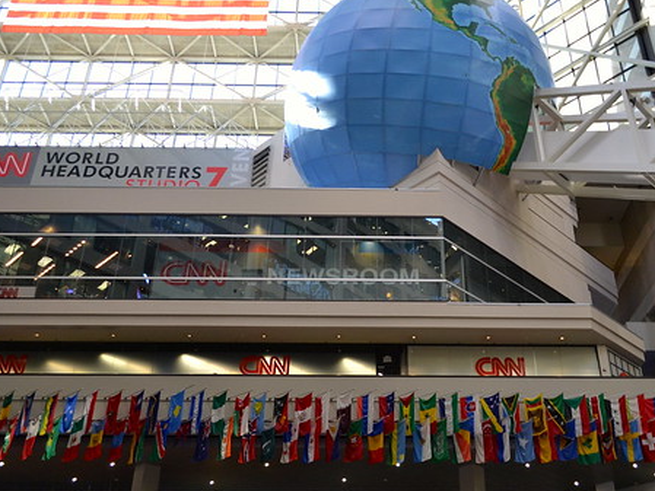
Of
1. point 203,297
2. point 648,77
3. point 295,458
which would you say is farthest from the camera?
point 648,77

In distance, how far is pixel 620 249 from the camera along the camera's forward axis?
41.3 m

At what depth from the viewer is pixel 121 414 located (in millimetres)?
20531

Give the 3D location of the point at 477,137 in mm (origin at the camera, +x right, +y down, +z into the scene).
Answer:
(5237, -3760, 24068)

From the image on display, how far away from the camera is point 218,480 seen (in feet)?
76.6

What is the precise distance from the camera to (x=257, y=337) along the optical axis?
2338cm

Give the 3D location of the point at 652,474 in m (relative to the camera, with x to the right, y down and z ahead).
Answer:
(10.83, 7.63, 22.33)

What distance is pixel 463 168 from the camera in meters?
24.8

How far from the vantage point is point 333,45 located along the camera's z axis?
1020 inches

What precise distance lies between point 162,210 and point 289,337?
642 centimetres

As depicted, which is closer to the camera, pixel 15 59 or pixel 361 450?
pixel 361 450

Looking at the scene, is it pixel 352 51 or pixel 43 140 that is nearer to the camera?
pixel 352 51

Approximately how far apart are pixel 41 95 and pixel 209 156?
1329 inches

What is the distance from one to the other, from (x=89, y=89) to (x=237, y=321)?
1623 inches

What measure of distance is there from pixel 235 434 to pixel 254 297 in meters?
5.02

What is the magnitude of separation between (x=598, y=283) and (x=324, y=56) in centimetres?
1622

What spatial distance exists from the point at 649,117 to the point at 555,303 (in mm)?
7220

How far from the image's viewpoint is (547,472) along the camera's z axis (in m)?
21.7

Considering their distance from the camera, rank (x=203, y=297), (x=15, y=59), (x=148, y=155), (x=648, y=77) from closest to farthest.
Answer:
(x=203, y=297) → (x=148, y=155) → (x=648, y=77) → (x=15, y=59)

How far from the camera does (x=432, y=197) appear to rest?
23.7 meters

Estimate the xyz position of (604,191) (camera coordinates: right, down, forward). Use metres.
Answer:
(8.85, -1.73, 21.75)

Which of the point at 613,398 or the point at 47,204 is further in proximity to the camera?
the point at 47,204

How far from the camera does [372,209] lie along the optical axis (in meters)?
24.1
